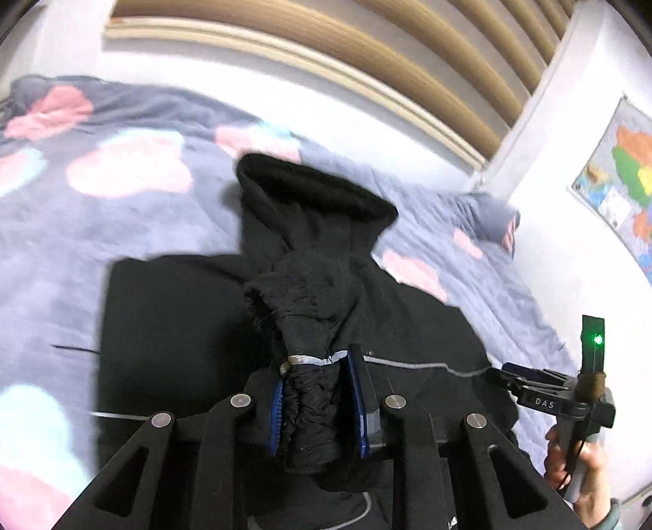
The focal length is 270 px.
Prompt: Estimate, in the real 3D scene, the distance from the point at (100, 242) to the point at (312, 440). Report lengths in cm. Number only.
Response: 31.1

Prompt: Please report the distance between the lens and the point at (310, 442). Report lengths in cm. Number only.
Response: 7.7

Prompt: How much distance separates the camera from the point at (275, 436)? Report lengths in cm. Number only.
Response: 6.3

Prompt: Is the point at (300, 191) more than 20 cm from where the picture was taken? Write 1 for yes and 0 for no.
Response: 1

